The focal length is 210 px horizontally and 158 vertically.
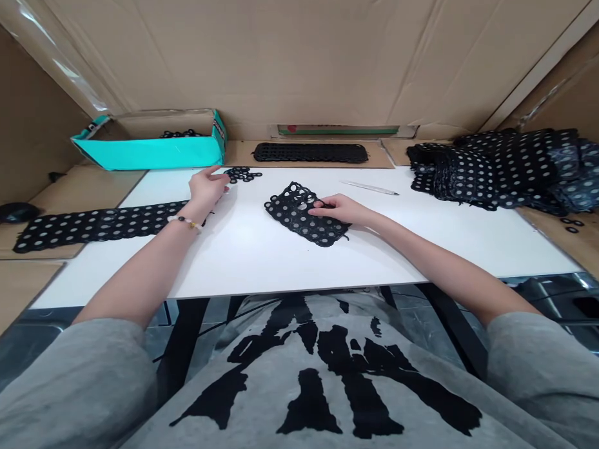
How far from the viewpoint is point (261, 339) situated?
0.307 meters

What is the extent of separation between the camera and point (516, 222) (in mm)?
428

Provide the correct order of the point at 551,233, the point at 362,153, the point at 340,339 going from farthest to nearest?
the point at 362,153, the point at 551,233, the point at 340,339

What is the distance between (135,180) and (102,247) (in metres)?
0.239

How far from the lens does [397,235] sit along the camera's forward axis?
338 millimetres

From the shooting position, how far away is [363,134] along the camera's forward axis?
2.302 ft

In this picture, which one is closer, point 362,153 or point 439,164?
point 439,164

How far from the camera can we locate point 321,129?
2.184 ft

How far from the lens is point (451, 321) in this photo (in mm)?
385

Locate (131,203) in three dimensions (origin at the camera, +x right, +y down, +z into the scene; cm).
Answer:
(-35.6, -6.0, 45.2)

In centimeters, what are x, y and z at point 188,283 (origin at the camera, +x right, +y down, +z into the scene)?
(-17.2, 12.3, 33.2)

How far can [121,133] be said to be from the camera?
0.580 metres

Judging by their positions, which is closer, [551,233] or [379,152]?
[551,233]

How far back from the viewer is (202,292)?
325mm

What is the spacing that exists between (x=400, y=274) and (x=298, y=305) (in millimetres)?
191

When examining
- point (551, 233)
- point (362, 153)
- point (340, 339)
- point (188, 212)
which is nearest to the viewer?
point (340, 339)

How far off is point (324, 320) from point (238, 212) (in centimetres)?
30.8

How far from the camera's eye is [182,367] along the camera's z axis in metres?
0.346

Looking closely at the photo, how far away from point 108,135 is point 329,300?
2.495 ft

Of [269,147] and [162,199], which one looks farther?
[269,147]

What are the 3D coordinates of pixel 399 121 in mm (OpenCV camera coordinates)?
(301, -413, 612)

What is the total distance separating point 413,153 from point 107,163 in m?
0.790

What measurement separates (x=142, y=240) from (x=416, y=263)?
48.1cm
